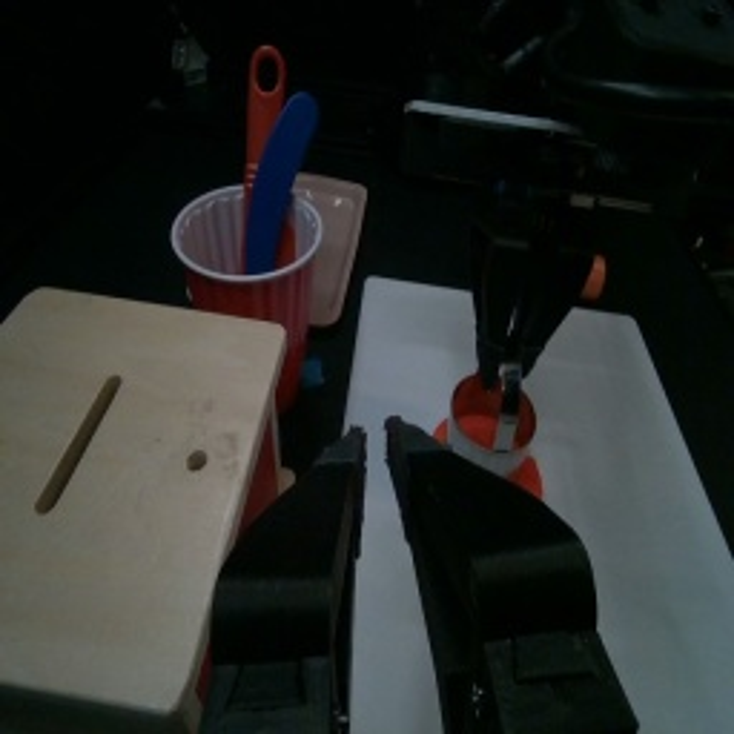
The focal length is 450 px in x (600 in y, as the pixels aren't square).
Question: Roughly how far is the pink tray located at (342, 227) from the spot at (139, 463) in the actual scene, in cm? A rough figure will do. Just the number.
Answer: 36

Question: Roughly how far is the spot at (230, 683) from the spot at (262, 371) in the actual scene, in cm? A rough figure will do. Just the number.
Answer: 14

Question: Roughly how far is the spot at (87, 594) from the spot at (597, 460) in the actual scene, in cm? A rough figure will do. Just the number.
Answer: 34

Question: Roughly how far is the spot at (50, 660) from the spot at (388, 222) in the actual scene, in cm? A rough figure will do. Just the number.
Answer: 44

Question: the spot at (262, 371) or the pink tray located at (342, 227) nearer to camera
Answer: spot at (262, 371)

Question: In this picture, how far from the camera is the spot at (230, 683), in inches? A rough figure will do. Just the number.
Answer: 3

